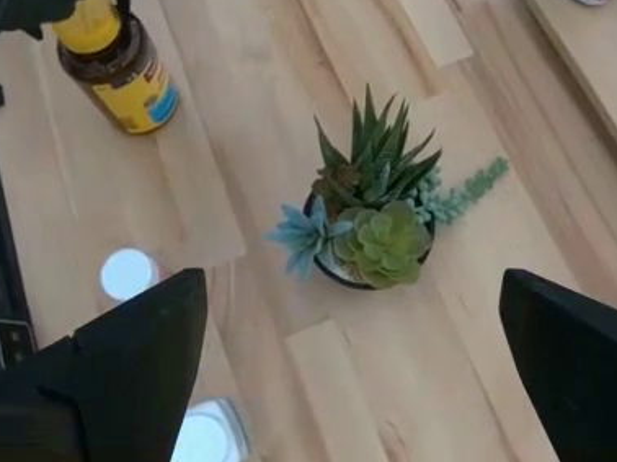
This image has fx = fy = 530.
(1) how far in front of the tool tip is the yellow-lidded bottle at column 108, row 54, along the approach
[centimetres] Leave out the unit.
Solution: 32.9
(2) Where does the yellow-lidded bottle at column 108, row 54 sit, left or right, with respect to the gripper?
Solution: left
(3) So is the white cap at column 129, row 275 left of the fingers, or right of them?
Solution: left
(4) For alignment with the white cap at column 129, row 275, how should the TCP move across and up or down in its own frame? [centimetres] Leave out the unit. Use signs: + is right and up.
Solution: [-14.4, -13.3]
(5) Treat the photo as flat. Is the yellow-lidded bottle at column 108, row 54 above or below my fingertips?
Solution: above
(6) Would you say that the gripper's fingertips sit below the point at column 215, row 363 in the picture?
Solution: no
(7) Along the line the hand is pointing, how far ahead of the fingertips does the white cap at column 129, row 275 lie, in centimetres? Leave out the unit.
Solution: 24.8
